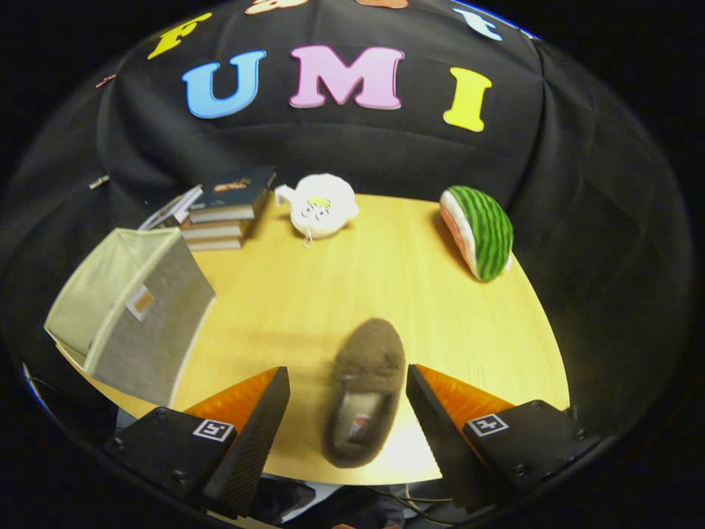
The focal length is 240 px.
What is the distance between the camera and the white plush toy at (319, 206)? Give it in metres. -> 0.508
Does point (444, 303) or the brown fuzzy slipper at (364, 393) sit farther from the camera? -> point (444, 303)
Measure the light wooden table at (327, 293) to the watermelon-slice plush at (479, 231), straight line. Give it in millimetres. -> 327
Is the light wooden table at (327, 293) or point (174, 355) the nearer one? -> point (174, 355)
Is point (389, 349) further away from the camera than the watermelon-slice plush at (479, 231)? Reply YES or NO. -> NO
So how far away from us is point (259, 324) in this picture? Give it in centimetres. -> 36.9
